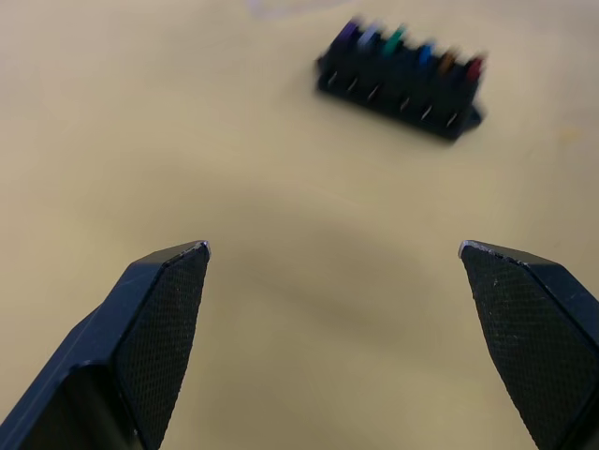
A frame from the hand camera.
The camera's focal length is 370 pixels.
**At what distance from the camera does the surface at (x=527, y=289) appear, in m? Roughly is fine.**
It's roughly 0.07 meters from the lens.

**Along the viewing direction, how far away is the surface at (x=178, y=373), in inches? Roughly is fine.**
Roughly 3 inches.

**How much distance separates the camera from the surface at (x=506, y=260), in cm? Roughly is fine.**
It's 8 centimeters away.

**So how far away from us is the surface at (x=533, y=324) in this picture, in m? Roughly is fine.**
Close to 0.07 meters.

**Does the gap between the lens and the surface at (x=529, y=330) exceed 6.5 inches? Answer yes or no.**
no

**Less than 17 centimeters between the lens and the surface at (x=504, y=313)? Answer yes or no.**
yes

